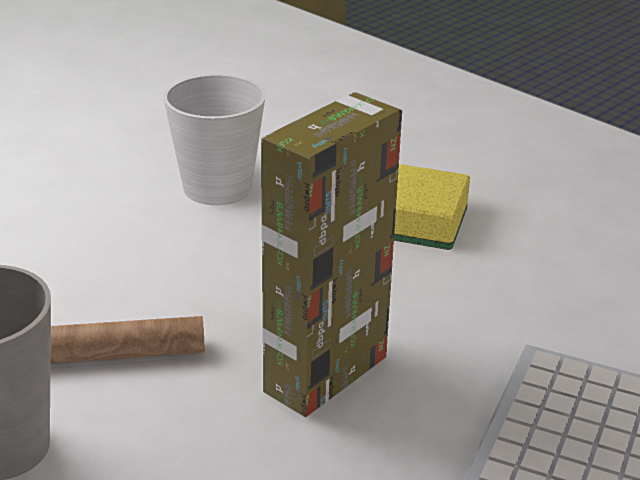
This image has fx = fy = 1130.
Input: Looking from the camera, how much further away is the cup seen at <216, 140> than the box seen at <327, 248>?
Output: Roughly 230 mm farther from the camera.
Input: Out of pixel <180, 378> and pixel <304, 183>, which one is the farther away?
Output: Pixel <180, 378> is deeper.
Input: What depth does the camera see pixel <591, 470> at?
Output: About 661 mm.
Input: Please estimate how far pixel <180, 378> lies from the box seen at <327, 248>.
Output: Around 155 mm.
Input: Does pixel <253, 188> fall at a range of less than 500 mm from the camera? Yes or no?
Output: No.
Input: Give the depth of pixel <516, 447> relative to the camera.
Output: I'd estimate 676 mm.
